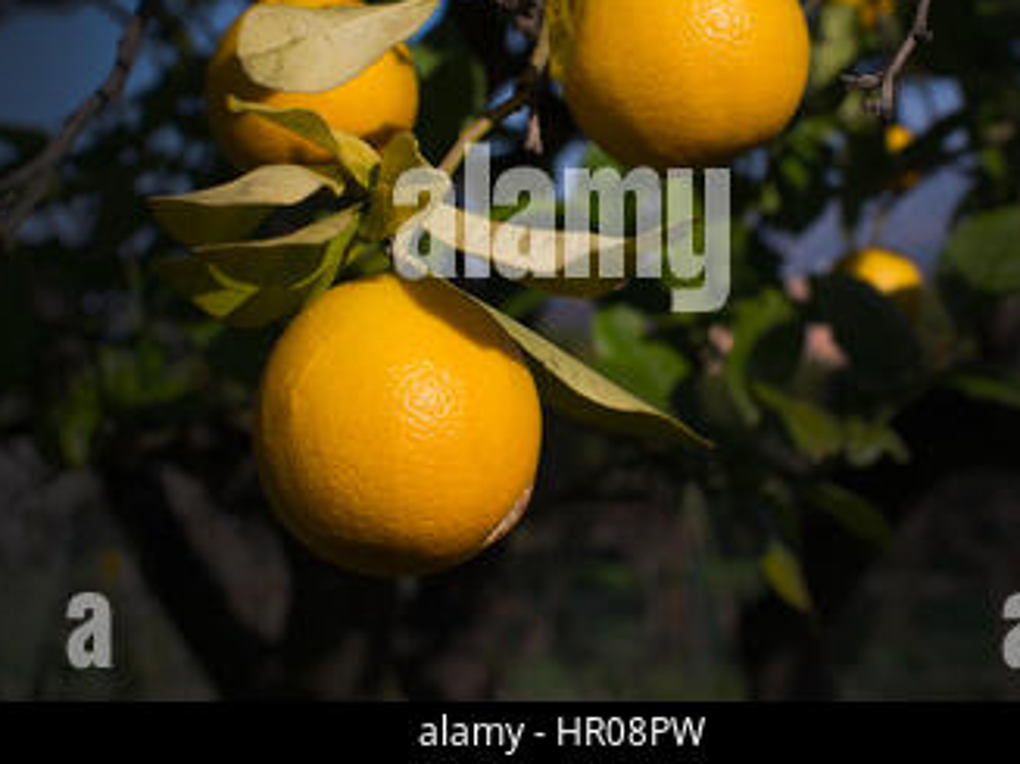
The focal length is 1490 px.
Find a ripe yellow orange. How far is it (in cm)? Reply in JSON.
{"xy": [397, 428], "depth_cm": 39.1}
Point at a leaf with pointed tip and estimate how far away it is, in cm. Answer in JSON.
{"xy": [541, 251], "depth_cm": 39.7}
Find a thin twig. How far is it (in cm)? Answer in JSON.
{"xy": [107, 88], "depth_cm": 53.3}
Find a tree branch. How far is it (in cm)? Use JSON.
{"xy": [915, 29], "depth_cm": 43.2}
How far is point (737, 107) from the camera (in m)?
0.419
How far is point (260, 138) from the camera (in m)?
0.453
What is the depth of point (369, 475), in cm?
39.0
